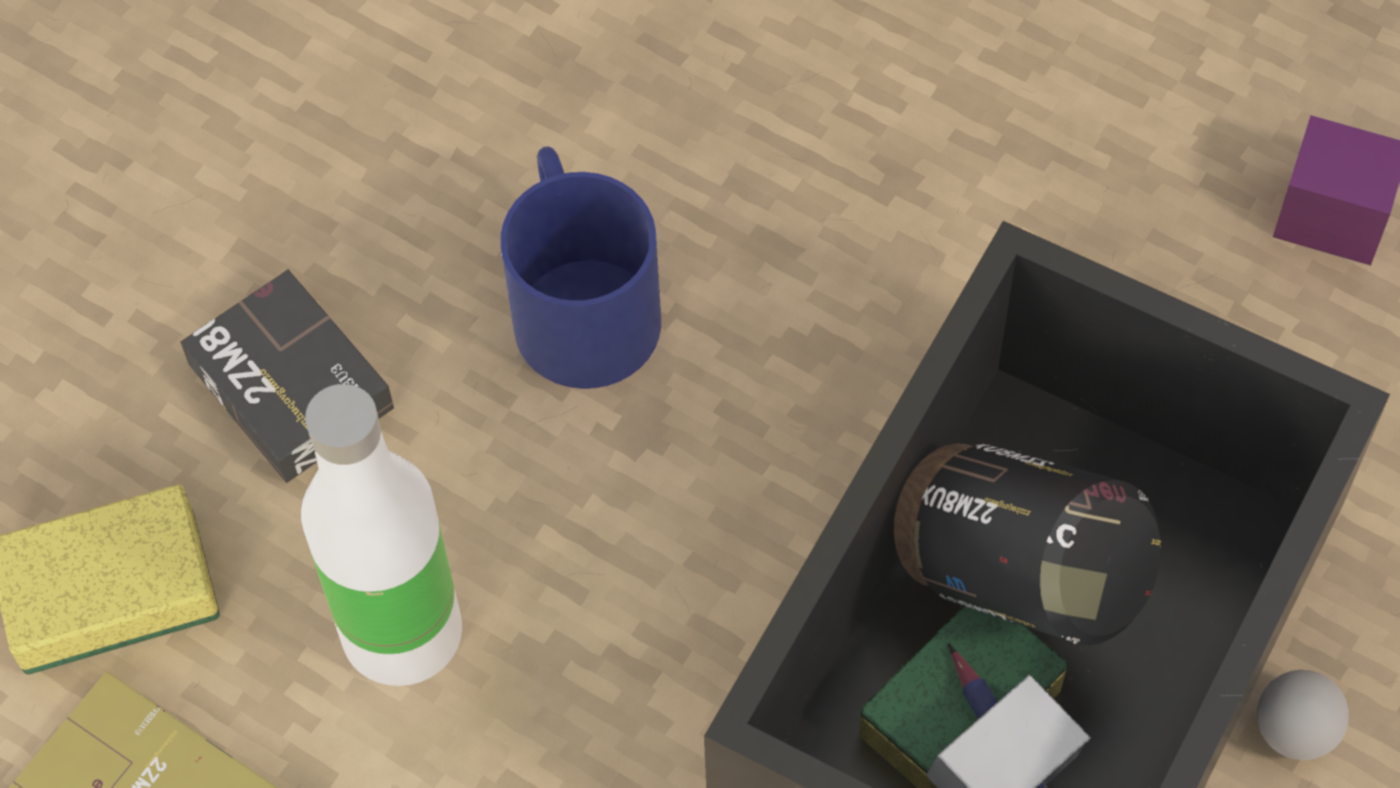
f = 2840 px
How far does the ball @ (1302, 714) sit from the sponge @ (935, 688) (meters)? Just the number.
0.17
Estimate depth: the bottle @ (377, 545). Use meters. Just the number.
1.26
What's the z-distance of the block @ (1340, 190) from the camera (meters)? Just the number.
1.45
Using depth, how far is the block @ (1340, 190) from the bottle @ (377, 545) (meters)? Just the number.
0.54
